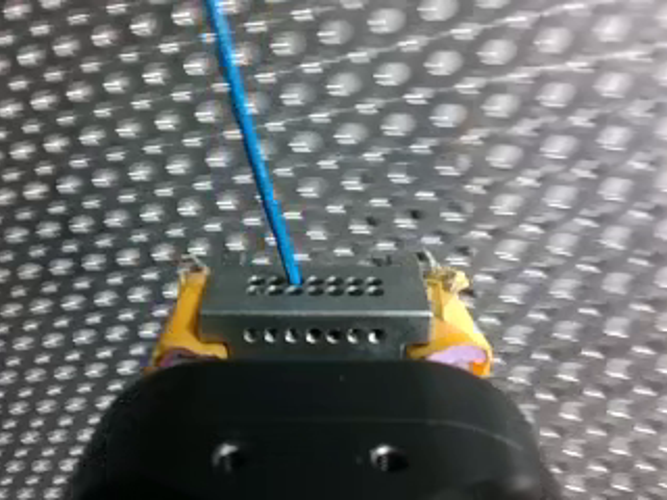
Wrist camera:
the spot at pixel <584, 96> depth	24 centimetres
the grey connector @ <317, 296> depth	12 centimetres
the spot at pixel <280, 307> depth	12 centimetres
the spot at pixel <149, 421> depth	8 centimetres
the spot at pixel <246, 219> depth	29 centimetres
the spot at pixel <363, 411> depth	8 centimetres
